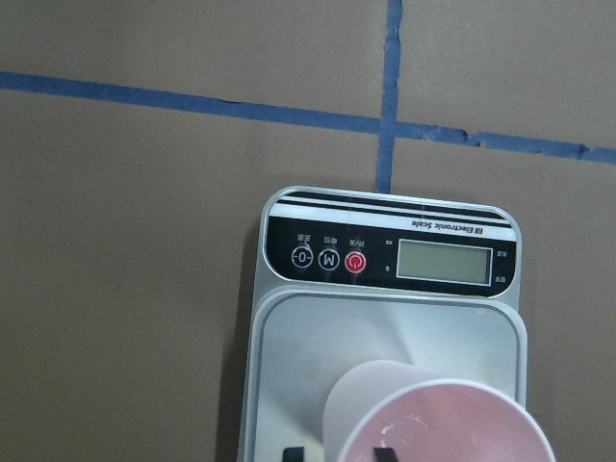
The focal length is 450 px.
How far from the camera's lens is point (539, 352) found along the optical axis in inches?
10.68

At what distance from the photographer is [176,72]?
25.8 centimetres

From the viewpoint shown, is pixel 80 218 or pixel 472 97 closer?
pixel 80 218

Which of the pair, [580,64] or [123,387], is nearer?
[123,387]

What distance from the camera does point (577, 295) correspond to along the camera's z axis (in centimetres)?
27.6

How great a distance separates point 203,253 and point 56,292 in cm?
8.2

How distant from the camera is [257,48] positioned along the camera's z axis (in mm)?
264

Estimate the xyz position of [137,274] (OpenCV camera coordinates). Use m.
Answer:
(-0.096, 0.023, 0.250)

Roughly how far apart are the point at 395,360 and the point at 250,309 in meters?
0.09

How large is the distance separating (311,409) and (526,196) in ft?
0.59

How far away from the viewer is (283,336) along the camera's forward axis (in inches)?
9.43

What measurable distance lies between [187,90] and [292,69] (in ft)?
0.20

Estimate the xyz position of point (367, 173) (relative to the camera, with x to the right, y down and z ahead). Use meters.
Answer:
(0.035, -0.036, 0.267)

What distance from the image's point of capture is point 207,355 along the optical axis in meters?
0.25

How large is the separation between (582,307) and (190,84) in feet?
0.89

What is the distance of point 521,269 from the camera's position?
273mm

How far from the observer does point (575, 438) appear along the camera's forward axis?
10.67 inches

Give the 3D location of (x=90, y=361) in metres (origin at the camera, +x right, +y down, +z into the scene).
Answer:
(-0.119, 0.070, 0.246)

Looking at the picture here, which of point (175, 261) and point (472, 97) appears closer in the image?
point (175, 261)

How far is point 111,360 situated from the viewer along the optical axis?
0.25 meters

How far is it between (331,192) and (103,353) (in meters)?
0.15
